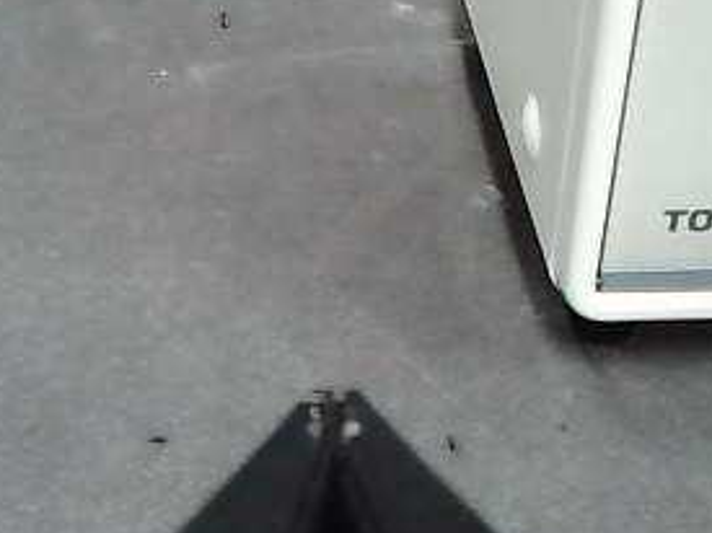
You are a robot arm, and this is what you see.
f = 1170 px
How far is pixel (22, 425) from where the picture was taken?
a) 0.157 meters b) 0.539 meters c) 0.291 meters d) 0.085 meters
c)
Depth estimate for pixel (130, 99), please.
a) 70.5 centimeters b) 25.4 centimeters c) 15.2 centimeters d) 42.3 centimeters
d)
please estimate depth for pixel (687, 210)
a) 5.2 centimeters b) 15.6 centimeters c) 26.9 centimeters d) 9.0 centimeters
c)
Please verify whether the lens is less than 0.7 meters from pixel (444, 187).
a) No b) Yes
b)
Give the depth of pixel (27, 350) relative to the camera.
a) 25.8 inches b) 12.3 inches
b)
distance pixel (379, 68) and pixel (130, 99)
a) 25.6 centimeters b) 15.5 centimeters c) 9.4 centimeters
c)
